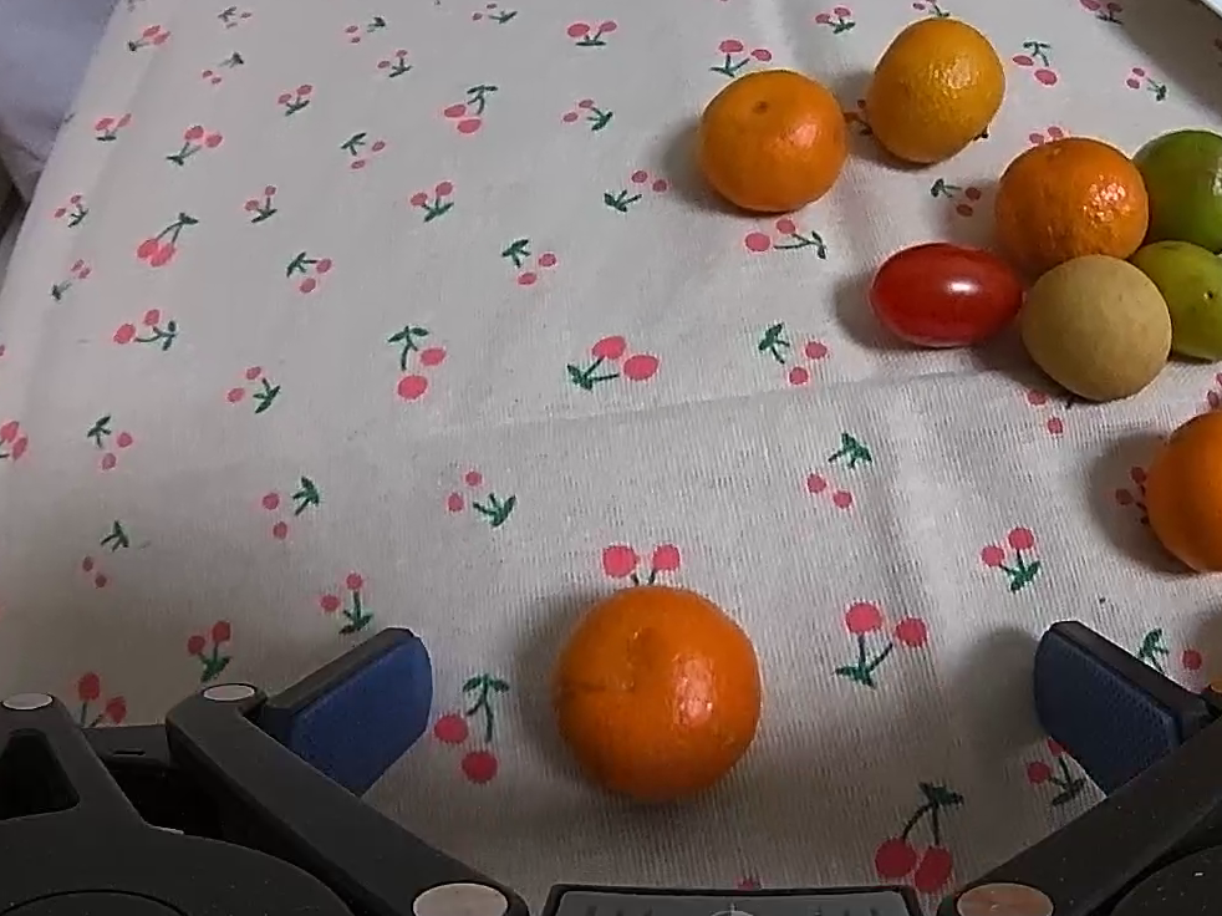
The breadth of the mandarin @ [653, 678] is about 3.2 centimeters.
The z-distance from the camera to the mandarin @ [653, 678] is 12.8 centimeters.
